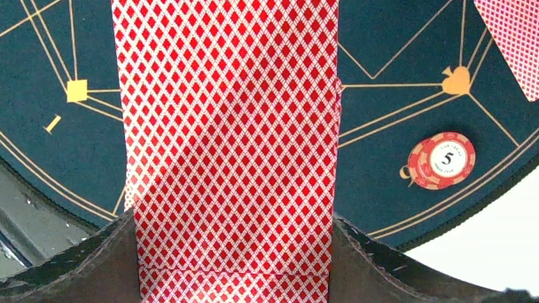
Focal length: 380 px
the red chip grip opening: 4.9 centimeters
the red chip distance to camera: 28.3 centimeters
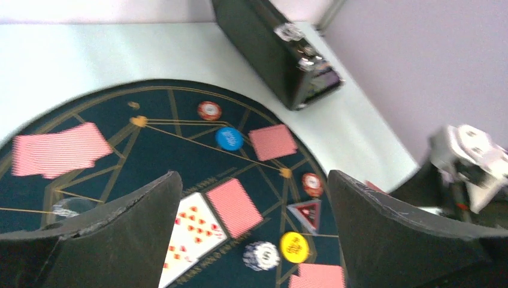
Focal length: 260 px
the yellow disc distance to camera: 44.7 centimeters
